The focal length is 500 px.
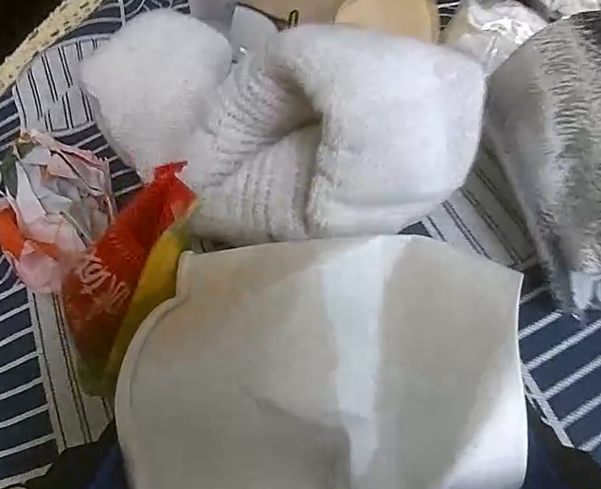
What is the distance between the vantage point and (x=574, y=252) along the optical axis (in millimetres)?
128

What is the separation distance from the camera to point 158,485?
92 millimetres

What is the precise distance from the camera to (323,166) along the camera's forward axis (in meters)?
0.123

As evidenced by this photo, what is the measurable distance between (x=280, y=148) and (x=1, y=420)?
0.446ft

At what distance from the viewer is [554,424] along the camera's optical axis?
0.131 m

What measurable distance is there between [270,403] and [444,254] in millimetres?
49

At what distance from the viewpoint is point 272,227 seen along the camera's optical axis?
0.459 feet

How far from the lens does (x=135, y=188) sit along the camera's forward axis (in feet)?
0.629

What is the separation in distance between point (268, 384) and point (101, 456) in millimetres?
37

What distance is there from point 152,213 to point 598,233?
121 millimetres

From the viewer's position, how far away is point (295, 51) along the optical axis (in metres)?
0.122

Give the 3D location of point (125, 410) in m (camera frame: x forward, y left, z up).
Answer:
(0.095, 0.037, -0.034)

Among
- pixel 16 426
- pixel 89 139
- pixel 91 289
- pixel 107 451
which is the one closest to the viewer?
pixel 107 451

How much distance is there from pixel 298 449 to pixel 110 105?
0.129 meters

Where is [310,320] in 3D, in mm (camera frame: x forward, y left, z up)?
(104, -2, -16)

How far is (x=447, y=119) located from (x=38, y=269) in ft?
0.430

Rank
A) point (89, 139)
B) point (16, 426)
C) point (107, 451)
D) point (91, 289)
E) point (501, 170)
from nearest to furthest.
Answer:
point (107, 451)
point (91, 289)
point (16, 426)
point (501, 170)
point (89, 139)

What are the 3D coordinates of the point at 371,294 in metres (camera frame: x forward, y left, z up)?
(0.106, -0.015, -0.011)

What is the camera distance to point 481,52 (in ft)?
0.578

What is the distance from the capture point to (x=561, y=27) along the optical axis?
12.3 cm

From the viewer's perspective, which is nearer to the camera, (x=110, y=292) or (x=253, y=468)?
(x=253, y=468)

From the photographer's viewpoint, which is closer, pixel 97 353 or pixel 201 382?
pixel 201 382

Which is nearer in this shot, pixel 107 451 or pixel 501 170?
pixel 107 451
